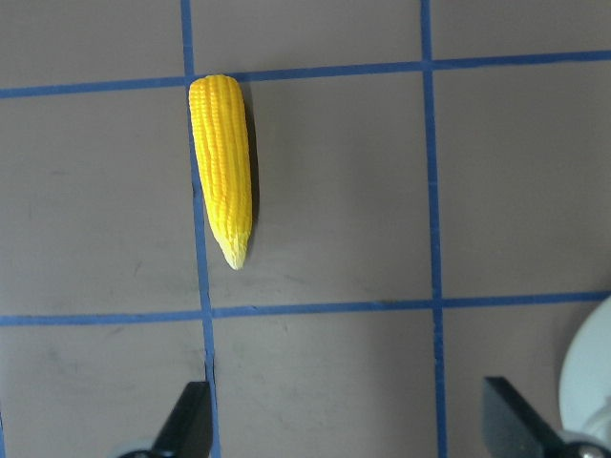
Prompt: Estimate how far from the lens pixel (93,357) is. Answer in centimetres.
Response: That's 47.3 cm.

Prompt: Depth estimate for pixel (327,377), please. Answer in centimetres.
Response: Roughly 46.4 cm.

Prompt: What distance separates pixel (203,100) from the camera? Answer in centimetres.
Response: Maybe 40.7 cm.

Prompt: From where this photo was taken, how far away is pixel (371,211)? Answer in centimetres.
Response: Looks like 45.1 cm.

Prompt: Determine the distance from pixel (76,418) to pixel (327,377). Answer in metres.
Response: Straight line: 0.277 m.

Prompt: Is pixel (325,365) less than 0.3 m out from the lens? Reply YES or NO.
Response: NO

